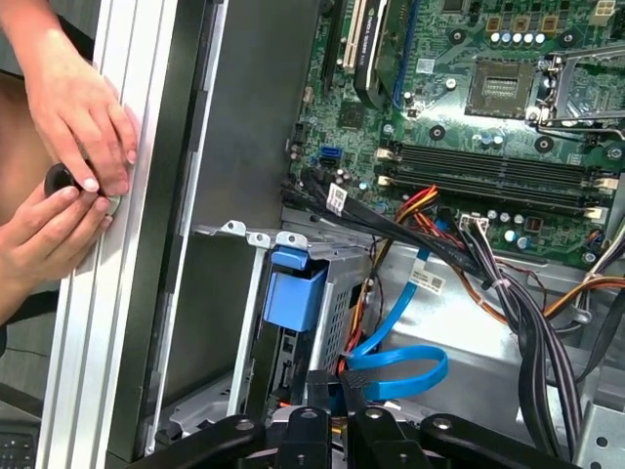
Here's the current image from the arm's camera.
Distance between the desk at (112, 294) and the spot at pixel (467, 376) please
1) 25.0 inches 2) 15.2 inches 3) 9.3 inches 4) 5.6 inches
2
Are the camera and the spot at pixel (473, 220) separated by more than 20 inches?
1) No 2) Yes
1
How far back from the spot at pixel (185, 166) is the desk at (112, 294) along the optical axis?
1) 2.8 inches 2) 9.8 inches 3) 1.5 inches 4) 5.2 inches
2
